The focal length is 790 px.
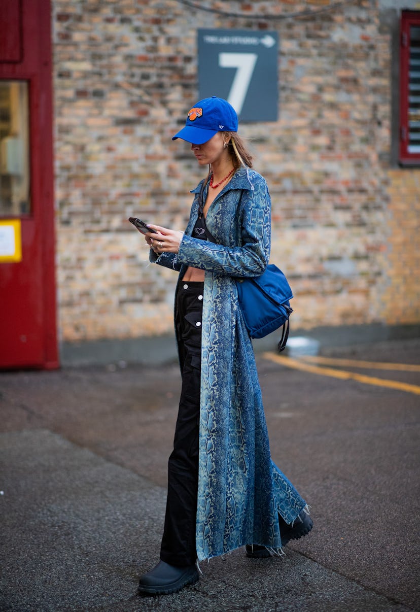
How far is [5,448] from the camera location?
5594mm

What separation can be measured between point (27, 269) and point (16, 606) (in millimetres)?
4995

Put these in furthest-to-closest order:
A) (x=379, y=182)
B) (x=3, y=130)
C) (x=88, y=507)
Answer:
(x=379, y=182) → (x=3, y=130) → (x=88, y=507)

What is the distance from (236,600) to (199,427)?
0.74 metres

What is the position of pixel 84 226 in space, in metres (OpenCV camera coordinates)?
(-1.28, -0.82, 8.12)

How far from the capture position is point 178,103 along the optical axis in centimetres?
829

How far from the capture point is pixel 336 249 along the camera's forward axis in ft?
29.9

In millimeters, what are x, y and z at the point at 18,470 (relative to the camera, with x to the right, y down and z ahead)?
(-1239, 1062, 5113)

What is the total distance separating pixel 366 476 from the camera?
16.2 feet

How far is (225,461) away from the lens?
11.2 ft

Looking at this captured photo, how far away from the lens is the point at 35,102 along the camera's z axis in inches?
308

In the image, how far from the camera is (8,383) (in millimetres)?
7621

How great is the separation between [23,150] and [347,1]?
4.00m

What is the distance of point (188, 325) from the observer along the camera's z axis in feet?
11.6

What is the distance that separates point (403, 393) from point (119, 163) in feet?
12.0

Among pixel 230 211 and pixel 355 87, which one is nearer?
pixel 230 211

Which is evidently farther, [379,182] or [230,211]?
[379,182]

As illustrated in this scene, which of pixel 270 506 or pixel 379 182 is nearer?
pixel 270 506

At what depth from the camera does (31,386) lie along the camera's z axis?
7.50 meters

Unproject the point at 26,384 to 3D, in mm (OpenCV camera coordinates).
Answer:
(-1757, 751, 7590)

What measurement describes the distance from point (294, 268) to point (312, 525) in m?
5.37

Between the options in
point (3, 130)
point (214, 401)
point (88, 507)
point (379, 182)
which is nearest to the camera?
point (214, 401)

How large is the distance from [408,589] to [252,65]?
6.36 meters
